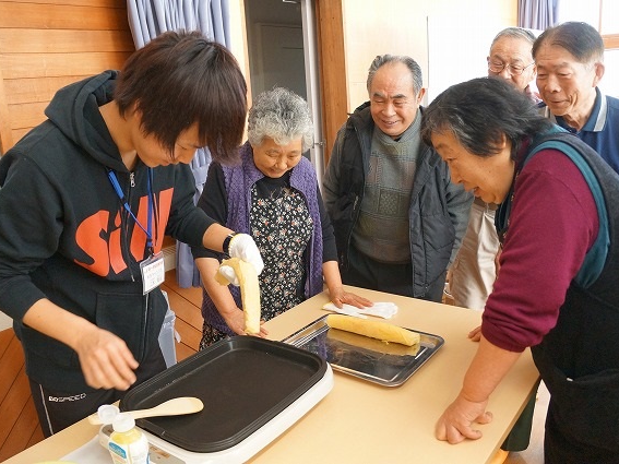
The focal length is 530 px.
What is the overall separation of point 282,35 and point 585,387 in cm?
295

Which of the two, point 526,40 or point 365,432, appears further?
point 526,40

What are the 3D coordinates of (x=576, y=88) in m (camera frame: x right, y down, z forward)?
(0.82, -0.44, 1.64)

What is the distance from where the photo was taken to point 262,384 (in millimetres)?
1093

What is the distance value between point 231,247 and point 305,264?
477 mm

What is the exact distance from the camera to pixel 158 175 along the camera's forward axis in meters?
1.26

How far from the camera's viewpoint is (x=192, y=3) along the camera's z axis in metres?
2.28

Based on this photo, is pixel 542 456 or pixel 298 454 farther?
pixel 542 456

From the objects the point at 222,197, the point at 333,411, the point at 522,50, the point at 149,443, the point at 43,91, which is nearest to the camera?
the point at 149,443

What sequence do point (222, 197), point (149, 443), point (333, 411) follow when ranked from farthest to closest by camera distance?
1. point (222, 197)
2. point (333, 411)
3. point (149, 443)

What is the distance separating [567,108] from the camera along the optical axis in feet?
5.53

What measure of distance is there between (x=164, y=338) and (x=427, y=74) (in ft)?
9.47

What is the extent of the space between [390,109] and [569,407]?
3.63 ft

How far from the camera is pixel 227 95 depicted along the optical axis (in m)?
0.97

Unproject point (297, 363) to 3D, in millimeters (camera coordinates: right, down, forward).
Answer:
(-26, 286, 1161)

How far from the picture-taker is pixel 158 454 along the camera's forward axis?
893 mm

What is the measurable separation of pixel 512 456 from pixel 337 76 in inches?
88.0

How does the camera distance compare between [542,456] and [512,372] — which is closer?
[512,372]

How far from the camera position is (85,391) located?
1.19m

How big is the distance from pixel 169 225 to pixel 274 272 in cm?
39

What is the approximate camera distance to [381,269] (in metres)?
1.96

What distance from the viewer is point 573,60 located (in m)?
1.62

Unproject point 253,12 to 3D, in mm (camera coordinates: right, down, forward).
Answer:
(-348, -1372, 3324)
